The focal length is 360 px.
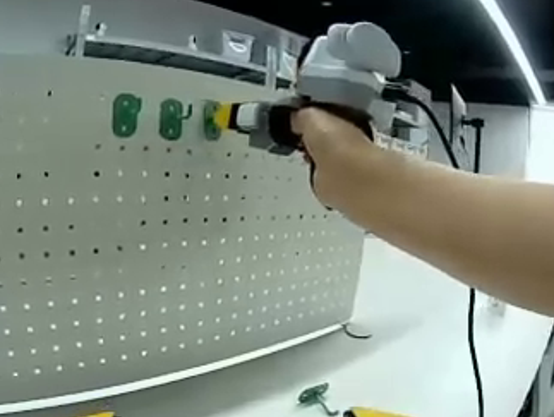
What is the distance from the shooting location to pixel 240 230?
0.445 m

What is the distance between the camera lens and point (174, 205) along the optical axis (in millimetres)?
380

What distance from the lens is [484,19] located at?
9.870 ft

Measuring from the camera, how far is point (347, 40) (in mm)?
252

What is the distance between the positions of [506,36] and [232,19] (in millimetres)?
2715

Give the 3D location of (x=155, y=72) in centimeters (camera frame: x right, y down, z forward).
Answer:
(-12.1, -14.3, 34.2)

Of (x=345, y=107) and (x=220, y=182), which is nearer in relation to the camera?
(x=345, y=107)

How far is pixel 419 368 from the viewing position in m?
0.491

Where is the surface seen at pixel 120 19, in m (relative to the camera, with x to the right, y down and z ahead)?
(-1.234, -1.622, 2.542)

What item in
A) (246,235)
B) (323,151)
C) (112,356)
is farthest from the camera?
(246,235)

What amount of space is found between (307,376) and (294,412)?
0.086 meters

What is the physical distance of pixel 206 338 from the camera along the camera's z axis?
43.4 cm

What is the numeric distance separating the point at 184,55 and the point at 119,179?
2.356 meters

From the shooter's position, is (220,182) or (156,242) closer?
(156,242)

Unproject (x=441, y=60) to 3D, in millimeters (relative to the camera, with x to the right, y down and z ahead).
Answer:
(2253, -2008, 4256)

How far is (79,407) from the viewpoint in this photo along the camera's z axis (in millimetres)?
313

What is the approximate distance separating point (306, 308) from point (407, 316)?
0.279 metres

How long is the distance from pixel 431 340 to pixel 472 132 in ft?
16.972

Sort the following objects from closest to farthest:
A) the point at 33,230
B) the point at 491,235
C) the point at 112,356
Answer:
1. the point at 491,235
2. the point at 33,230
3. the point at 112,356

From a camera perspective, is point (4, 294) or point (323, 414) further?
point (323, 414)

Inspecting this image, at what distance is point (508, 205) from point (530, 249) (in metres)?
0.030

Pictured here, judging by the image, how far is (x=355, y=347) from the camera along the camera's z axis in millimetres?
551

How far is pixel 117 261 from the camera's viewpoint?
1.129ft
